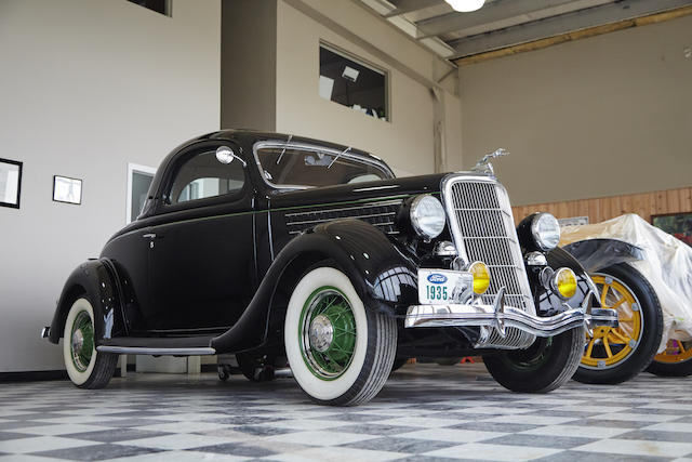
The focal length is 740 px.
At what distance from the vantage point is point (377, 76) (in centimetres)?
1138

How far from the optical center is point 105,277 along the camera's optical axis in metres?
4.75

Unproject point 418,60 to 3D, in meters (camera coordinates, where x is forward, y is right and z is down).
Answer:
(12.20, 1.20, -2.80)

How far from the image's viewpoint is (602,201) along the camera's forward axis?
11508mm

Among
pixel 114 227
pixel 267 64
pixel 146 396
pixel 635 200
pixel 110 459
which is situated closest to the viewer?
pixel 110 459

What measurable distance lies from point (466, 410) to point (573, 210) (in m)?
9.31

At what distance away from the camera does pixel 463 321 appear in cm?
308

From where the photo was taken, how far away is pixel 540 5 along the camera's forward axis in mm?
10477

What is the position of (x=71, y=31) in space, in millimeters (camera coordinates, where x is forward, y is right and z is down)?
(6645, -2447, -1776)

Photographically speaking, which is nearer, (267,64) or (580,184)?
(267,64)

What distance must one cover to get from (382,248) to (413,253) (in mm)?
246

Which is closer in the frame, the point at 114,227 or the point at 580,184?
the point at 114,227

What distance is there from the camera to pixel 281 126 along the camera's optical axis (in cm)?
920

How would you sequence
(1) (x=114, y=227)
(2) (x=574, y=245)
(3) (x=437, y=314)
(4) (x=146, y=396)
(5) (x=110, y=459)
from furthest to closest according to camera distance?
1. (1) (x=114, y=227)
2. (2) (x=574, y=245)
3. (4) (x=146, y=396)
4. (3) (x=437, y=314)
5. (5) (x=110, y=459)

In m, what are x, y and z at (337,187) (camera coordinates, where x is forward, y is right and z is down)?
(3.86, -0.04, -0.22)

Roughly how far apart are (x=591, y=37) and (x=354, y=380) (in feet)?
33.9

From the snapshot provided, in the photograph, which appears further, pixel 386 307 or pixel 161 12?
pixel 161 12

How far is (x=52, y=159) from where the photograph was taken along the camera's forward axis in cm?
634

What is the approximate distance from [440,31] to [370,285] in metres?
9.10

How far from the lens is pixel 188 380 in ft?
18.9

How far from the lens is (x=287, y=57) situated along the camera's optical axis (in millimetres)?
9430

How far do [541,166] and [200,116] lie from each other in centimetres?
649

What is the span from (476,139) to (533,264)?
9.59m
